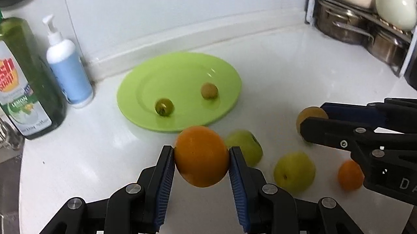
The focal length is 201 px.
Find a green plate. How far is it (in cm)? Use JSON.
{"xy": [180, 74], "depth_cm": 39.7}
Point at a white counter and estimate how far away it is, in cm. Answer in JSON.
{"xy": [285, 82], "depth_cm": 37.3}
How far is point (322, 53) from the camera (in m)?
0.464
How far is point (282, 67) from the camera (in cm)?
41.7
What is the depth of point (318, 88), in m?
0.354
